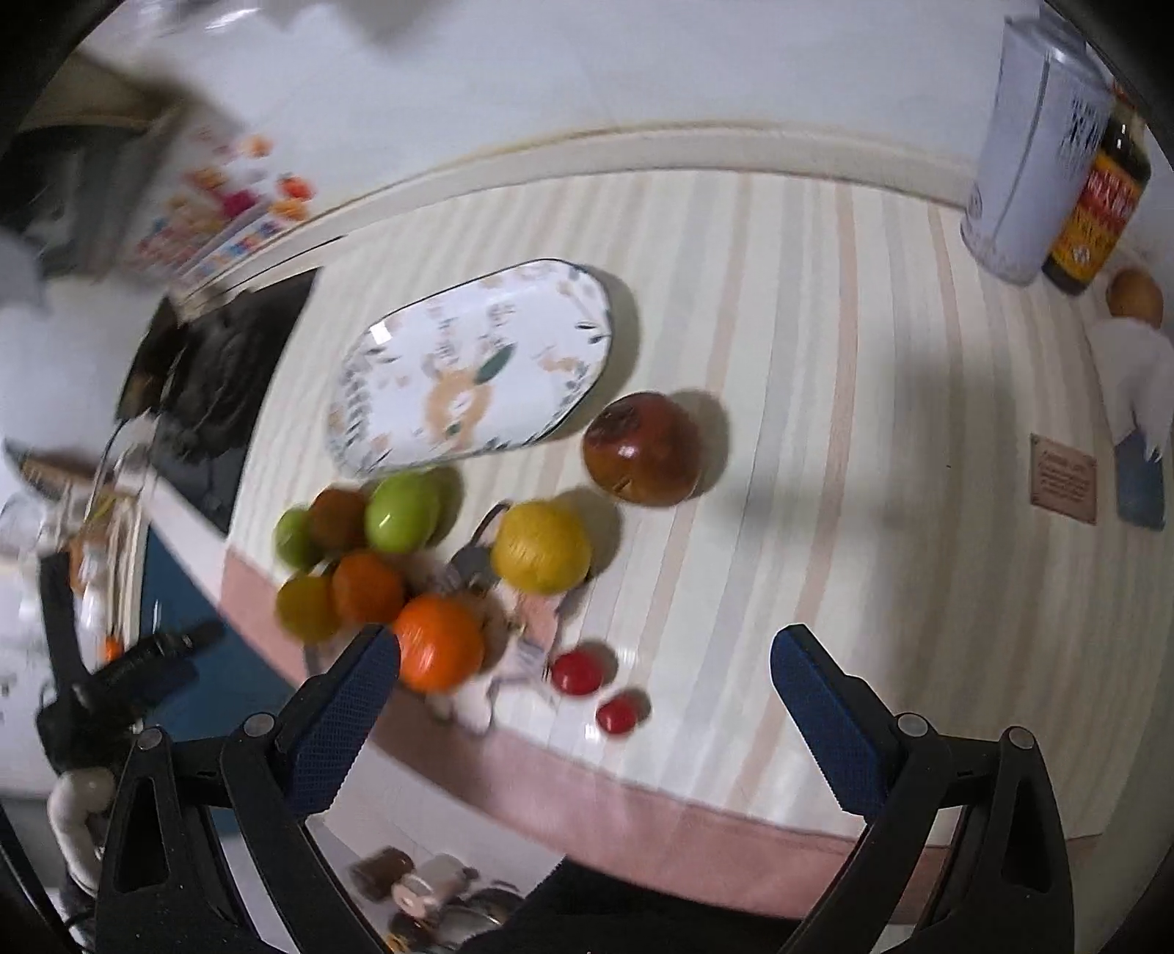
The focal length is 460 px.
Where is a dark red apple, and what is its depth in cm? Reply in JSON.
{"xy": [643, 447], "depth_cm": 22.8}
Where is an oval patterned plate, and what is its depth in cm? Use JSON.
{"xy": [470, 367], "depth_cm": 34.7}
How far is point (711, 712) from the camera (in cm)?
23.9
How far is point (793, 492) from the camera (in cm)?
24.9
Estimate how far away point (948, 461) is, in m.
0.214
